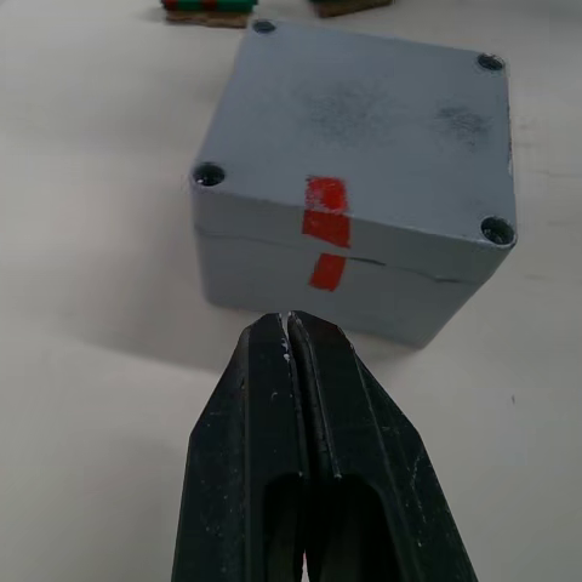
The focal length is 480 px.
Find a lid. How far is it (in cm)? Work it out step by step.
Location: (374, 120)
Endpoints: (214, 117), (511, 176)
Size in the image = √((511 − 214)² + (176 − 117)²) = 303 px
Real size ≈ 8.0 cm
Depth = focal length × real size / size in the image = 480 × 8.0 / 303 = 12.7 cm
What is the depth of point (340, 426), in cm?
6.1
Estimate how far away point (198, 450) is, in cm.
6.1
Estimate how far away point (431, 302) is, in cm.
13.5
